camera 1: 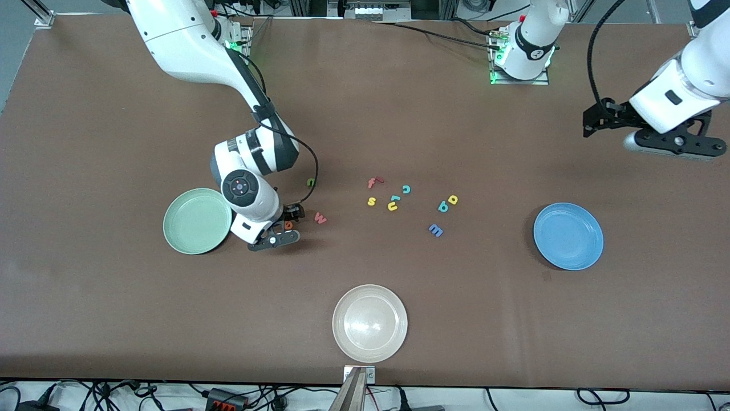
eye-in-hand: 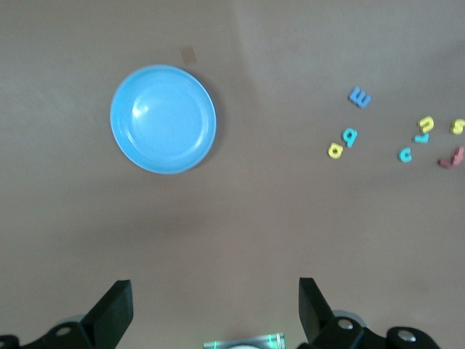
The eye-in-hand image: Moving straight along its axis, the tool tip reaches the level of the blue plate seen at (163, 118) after 15.3 in.
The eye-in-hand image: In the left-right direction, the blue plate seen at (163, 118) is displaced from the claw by 5.0 in left.
